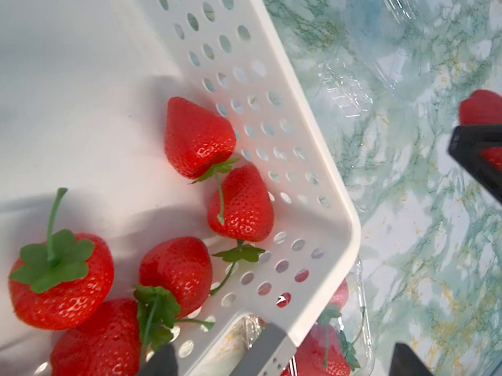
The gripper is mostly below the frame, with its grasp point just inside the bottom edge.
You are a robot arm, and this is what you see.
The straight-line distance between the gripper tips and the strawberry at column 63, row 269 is 0.103 meters.
